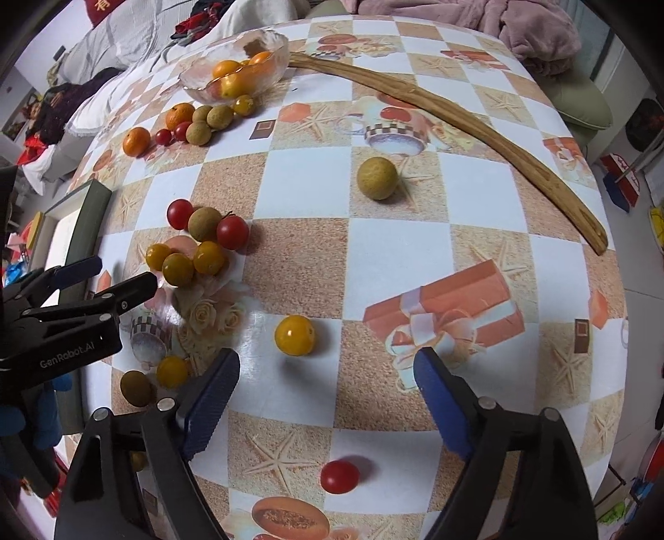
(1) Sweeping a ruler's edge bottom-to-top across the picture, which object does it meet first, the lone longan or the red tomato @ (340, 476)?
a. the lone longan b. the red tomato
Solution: b.
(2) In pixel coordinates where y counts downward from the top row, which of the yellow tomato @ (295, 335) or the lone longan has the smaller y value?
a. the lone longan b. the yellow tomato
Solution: a.
